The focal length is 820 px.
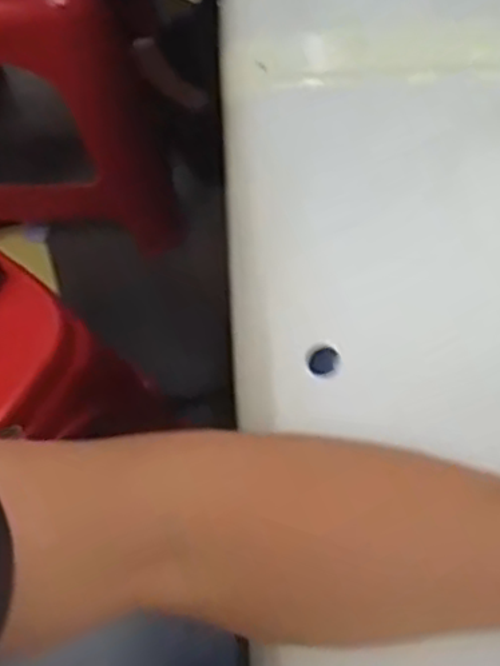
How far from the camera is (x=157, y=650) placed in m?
0.522

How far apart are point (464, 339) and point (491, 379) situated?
0.026 metres

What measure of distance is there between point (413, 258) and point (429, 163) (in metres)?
0.054

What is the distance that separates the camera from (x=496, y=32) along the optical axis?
17.99 inches

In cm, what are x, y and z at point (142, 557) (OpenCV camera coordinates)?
(-3.3, 7.2, 27.9)

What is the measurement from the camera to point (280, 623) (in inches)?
12.00

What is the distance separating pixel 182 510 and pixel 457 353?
0.692 ft

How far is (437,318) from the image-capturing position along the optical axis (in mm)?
438

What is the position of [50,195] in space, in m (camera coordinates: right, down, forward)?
(-0.265, -0.189, 1.145)

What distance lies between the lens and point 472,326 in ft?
1.419

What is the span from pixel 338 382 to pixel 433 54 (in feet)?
0.651

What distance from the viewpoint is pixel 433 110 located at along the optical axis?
17.41 inches

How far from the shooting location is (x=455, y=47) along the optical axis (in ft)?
1.496

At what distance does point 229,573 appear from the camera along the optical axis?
289 millimetres

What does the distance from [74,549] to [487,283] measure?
262 mm

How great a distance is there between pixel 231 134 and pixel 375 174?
0.082 m

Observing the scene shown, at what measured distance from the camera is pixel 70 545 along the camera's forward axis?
0.879 feet

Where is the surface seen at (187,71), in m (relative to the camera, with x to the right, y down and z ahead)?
(-0.083, -0.362, 1.126)
